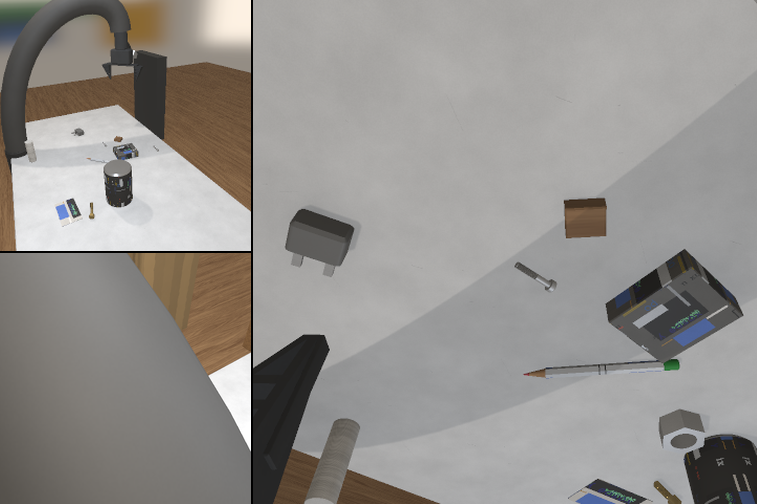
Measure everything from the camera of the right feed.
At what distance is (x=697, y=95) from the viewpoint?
0.956 feet

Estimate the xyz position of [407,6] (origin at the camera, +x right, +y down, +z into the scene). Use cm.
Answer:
(-5.2, -13.0, 27.3)

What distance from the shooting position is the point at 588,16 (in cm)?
26.9

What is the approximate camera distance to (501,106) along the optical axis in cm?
30.3

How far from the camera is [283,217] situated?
359 millimetres

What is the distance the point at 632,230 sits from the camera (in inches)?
13.81

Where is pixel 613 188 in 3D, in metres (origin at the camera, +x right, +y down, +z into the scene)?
(0.073, -0.042, 0.332)

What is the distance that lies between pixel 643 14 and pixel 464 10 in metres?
0.096

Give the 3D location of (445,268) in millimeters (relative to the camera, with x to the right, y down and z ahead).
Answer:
(-43, 12, 380)

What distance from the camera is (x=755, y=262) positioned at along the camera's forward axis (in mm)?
362

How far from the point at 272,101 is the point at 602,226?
21.6cm

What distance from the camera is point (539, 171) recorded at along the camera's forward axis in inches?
12.89

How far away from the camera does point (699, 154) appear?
31.4cm

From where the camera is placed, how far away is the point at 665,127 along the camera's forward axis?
0.998ft
